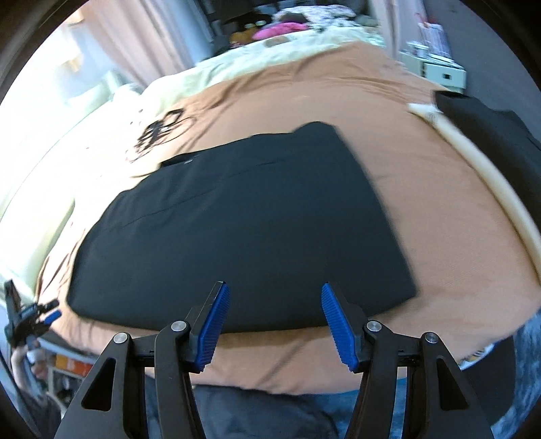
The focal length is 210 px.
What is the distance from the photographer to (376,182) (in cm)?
26.0

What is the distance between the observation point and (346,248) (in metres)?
0.193

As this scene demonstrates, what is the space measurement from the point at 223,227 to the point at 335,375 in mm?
216

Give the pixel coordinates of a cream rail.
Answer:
(487,169)

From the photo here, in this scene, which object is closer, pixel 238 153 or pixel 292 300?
pixel 292 300

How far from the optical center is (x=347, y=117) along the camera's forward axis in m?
0.384

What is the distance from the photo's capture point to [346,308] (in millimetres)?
89

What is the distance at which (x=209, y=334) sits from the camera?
7.7cm

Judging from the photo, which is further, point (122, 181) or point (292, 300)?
point (122, 181)

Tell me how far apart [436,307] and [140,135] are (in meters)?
1.149

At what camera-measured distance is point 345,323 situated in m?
0.080

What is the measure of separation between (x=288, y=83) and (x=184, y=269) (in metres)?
0.711

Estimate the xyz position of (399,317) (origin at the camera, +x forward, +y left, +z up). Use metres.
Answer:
(0.166, -0.123, -0.085)

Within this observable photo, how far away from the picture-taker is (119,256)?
307 millimetres

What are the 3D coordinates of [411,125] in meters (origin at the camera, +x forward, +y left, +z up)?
(0.302, -0.267, 0.206)

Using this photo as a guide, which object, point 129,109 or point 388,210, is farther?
point 129,109

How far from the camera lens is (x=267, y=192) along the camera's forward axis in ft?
0.910

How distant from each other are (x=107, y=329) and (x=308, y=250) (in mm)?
355
